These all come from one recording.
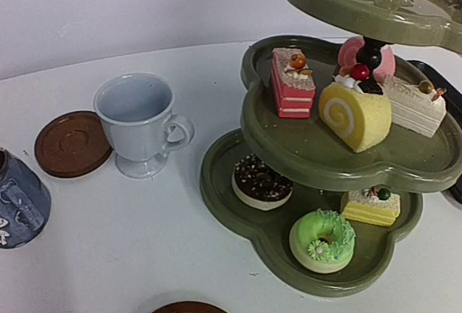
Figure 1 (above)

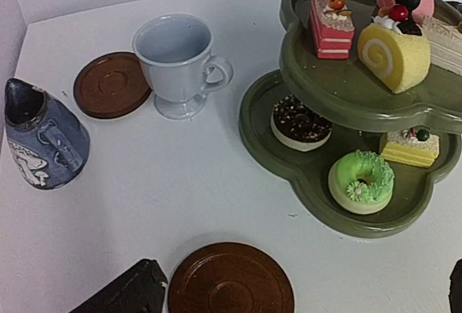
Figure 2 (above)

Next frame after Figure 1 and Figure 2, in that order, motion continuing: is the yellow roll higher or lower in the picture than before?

Higher.

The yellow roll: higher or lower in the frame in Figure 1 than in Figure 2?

Lower.

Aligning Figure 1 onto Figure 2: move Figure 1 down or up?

Up.

